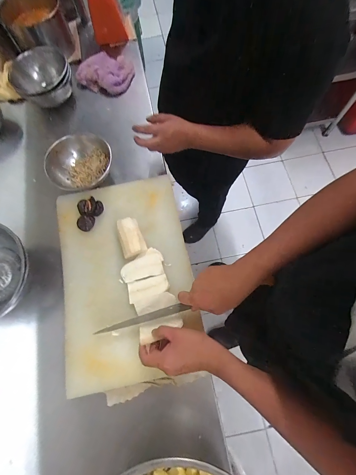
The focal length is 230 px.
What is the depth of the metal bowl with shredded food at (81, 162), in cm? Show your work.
Opposite edges: (43, 162), (111, 162)
Physical size ≈ 18.1 cm
Size in pixels = 111 - 43 = 68 px
Depth = focal length · physical size / size in pixels = 230 · 18.1 / 68 = 61.2 cm
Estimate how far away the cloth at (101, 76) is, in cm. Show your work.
Opposite edges: (75, 73), (134, 73)
Physical size ≈ 19.8 cm
Size in pixels = 134 - 75 = 59 px
Depth = focal length · physical size / size in pixels = 230 · 19.8 / 59 = 77.2 cm
